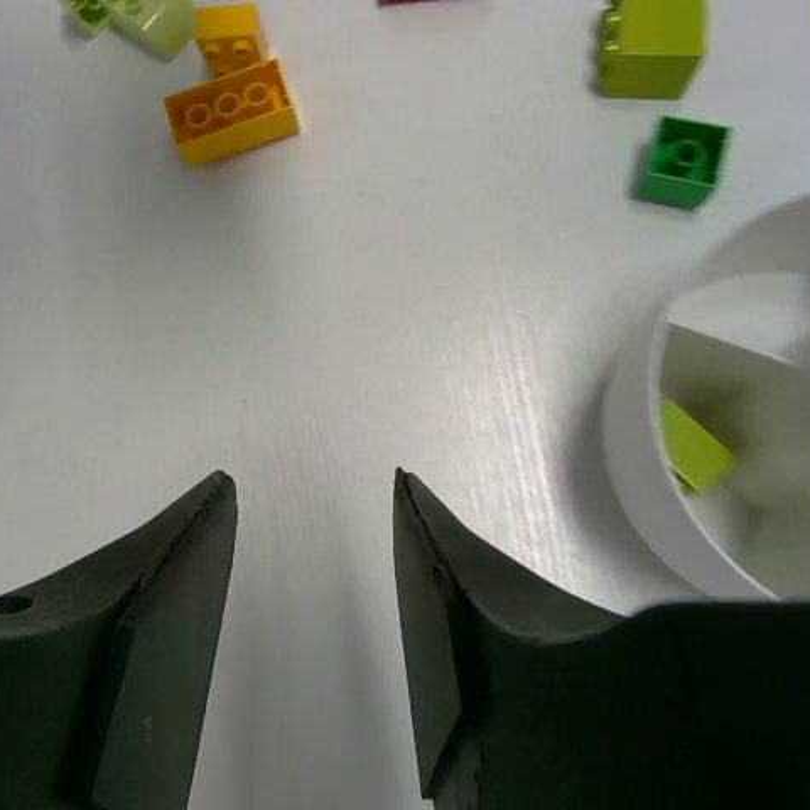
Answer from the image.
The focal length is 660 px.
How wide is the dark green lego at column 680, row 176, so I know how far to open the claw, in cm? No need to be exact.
Approximately 3cm.
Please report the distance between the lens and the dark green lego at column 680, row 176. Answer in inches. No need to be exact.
Roughly 12in.
